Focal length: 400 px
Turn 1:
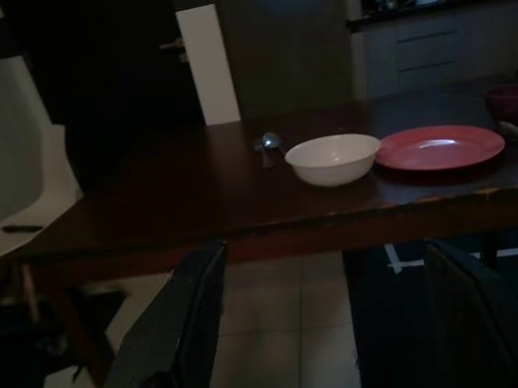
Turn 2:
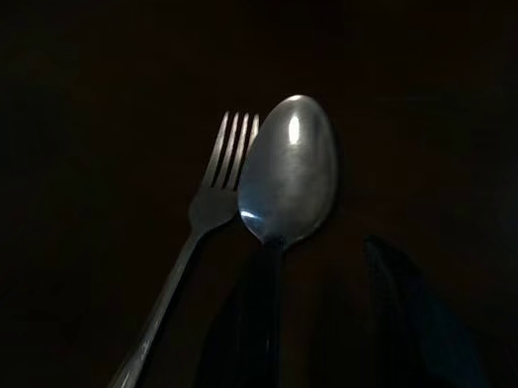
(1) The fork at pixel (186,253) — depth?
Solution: About 6.0 in.
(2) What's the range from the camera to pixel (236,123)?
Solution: About 7.6 in.
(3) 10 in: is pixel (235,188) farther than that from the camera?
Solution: No.
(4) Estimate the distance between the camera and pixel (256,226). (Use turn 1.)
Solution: About 21.7 in.
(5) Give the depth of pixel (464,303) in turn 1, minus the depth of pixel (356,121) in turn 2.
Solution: -3.7 in.
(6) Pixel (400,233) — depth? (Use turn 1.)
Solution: About 21.2 in.
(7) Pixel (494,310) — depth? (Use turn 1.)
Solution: About 2.9 in.
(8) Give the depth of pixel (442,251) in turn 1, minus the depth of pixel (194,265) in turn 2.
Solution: -2.2 in.
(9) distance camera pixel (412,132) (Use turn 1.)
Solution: About 28.5 in.
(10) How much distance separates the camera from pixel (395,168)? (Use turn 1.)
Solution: About 23.7 in.
